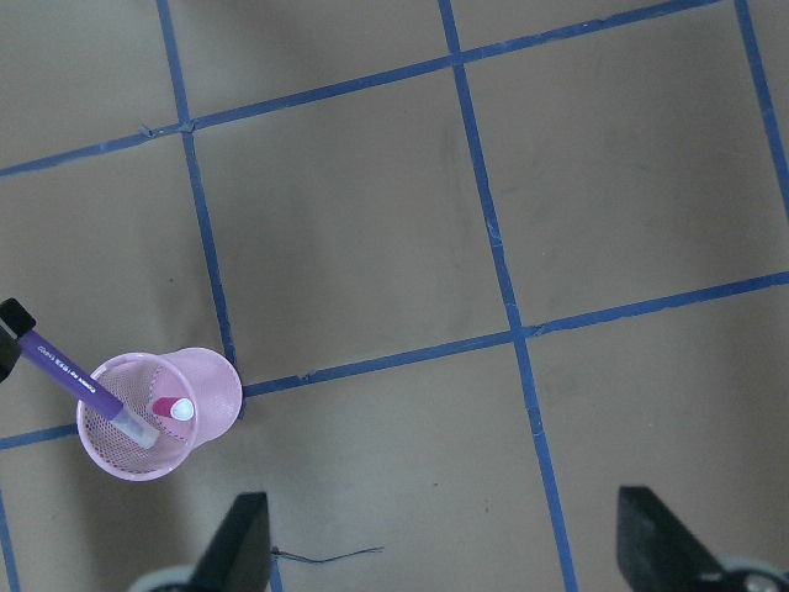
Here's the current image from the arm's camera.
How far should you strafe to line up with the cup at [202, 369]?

16.4cm left

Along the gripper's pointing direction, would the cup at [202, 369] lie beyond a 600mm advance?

no

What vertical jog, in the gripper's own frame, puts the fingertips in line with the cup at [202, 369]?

3.1cm down

